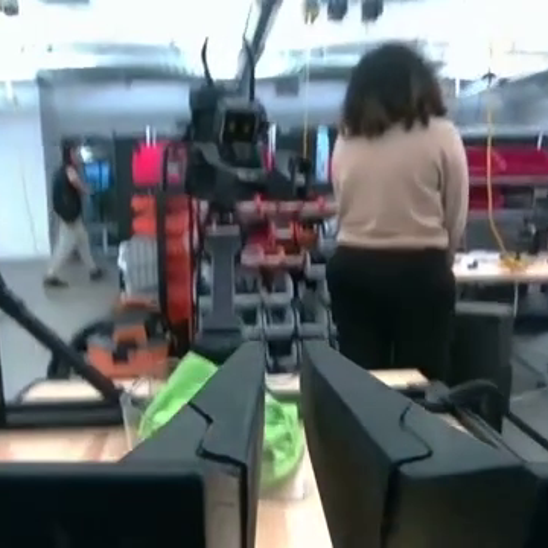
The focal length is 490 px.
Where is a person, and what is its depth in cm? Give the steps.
Pixel: (399, 229)
Edge pixels: (339, 205), (466, 212)
Size in the image = √((466 − 339)² + (212 − 205)²) = 127 px
Real size ≈ 40.0 cm
Distance from the camera = focal length × real size / size in the image = 490 × 40.0 / 127 = 154.3 cm
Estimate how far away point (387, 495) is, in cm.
6.1
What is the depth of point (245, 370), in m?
0.09
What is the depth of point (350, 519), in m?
0.07
